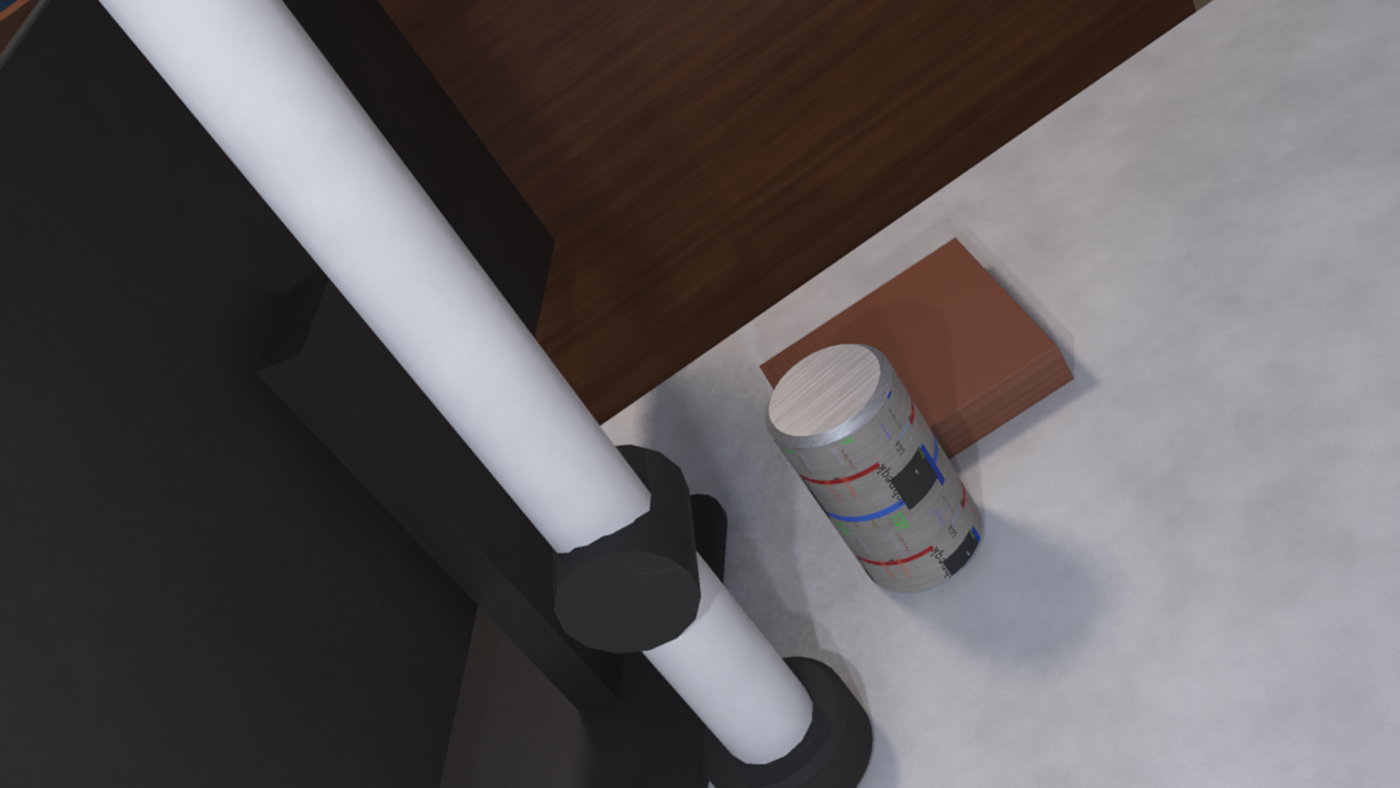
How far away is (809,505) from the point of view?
885 millimetres

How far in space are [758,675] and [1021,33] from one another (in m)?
0.70

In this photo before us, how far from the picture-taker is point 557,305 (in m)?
1.21

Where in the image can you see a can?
(875,467)

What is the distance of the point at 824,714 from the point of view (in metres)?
0.73

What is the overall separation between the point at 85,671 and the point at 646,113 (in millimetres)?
695

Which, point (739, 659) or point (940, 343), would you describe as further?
point (940, 343)

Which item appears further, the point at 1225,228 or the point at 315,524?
the point at 1225,228

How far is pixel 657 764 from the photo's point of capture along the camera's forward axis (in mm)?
795

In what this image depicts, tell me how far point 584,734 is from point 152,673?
0.974 ft

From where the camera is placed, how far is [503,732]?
0.87 m

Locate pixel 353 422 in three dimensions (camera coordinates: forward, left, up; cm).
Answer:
(71.0, 15.5, -1.3)

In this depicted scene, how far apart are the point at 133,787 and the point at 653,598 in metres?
0.21

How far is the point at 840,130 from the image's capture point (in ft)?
3.99

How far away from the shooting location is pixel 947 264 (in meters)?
0.93

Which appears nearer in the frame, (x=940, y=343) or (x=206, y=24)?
(x=206, y=24)

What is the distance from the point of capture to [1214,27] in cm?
100.3

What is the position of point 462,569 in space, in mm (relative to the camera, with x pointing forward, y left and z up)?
(775, 116, -86)
